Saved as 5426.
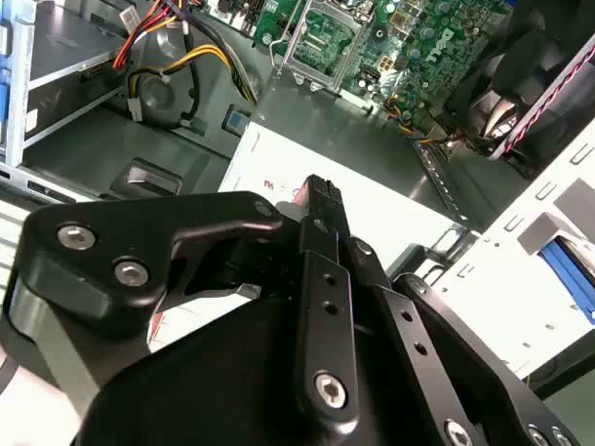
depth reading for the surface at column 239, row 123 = 347 mm.
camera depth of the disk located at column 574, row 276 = 331 mm.
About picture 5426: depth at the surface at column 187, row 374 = 63 mm.
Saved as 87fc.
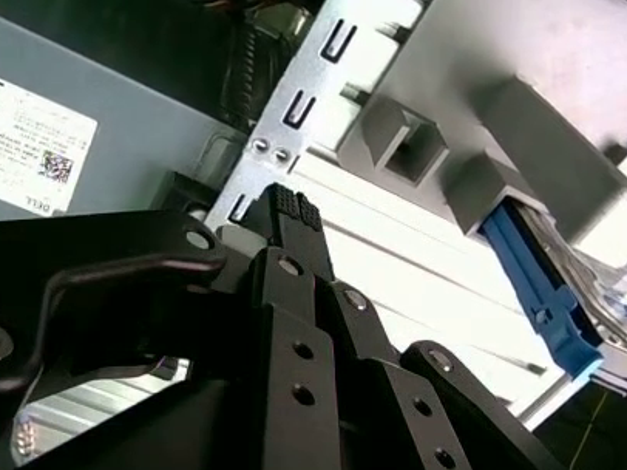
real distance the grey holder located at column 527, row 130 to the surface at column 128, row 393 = 339 mm.
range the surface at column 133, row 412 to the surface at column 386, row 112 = 296 mm.
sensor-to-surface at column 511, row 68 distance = 355 mm.
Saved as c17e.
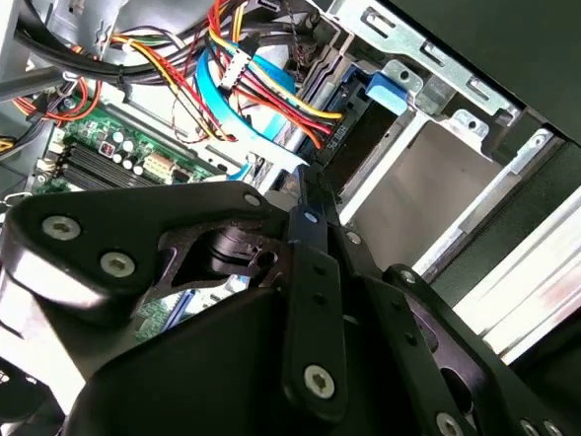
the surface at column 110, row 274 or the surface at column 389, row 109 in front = The surface at column 110, row 274.
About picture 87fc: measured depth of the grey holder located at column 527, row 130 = 324 mm.
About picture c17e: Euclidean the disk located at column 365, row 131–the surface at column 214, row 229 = 91 mm.
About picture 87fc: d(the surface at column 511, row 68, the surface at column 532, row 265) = 115 mm.
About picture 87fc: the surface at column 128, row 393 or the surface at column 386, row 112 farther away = The surface at column 128, row 393.
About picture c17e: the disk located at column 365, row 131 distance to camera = 167 mm.
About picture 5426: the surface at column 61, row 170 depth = 250 mm.
